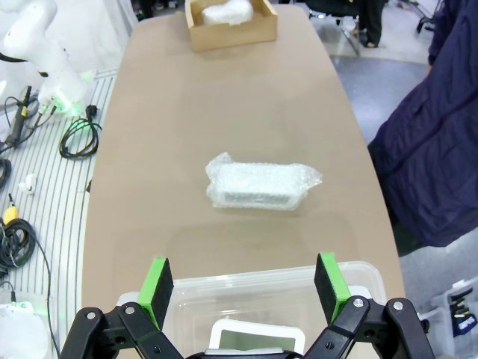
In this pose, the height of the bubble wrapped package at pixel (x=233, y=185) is 3in.
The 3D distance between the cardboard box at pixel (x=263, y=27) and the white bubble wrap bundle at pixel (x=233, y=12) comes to 5in.
